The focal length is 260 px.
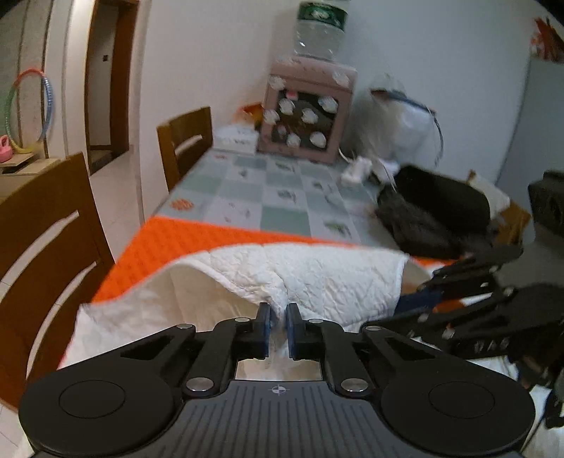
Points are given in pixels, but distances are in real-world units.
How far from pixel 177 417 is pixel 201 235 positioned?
358 mm

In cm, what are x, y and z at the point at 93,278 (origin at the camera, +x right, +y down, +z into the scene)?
(-35.1, 6.1, 41.1)

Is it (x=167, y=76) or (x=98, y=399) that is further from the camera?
(x=167, y=76)

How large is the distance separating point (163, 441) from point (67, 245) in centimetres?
45.6

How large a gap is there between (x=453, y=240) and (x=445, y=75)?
33.25 inches

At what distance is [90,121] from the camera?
2352mm

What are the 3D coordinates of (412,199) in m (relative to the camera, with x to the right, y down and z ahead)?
(0.256, -0.090, 0.463)

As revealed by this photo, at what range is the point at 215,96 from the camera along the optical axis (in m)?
0.89

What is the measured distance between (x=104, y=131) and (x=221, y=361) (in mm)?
3428

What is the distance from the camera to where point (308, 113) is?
73.9 centimetres

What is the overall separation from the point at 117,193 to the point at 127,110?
1.14 metres

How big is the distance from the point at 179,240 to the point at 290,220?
0.21 meters

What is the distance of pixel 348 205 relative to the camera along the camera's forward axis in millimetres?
585

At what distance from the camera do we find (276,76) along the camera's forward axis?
2.214 ft

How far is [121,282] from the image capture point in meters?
0.28

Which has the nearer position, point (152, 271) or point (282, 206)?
point (152, 271)

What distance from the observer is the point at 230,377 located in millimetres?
68

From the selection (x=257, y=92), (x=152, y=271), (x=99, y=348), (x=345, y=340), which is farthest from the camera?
(x=257, y=92)

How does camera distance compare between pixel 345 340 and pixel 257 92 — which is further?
pixel 257 92

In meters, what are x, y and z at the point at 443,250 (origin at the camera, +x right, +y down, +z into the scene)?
(0.317, 0.008, 0.446)

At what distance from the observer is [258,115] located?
0.82m

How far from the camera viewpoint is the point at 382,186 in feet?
2.23

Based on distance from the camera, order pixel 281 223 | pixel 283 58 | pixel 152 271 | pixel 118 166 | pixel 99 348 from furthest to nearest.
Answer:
pixel 118 166 → pixel 283 58 → pixel 281 223 → pixel 152 271 → pixel 99 348
